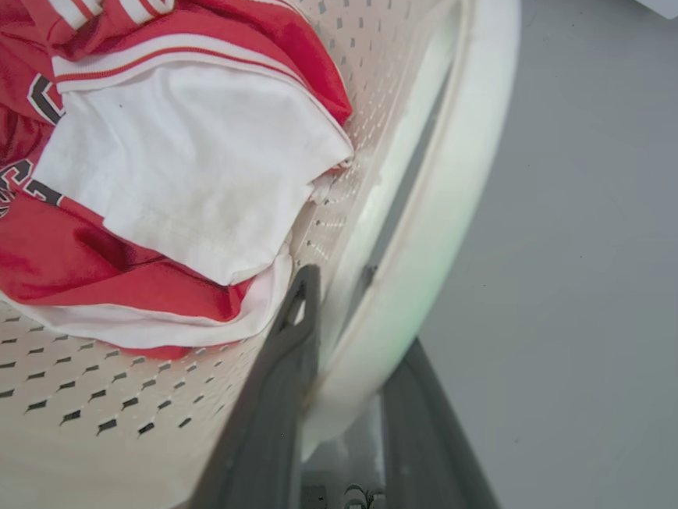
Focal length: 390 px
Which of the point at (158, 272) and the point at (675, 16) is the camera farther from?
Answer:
the point at (675, 16)
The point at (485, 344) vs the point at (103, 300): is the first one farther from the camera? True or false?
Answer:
true
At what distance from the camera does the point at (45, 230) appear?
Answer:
211 mm
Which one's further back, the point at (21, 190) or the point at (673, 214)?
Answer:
the point at (673, 214)
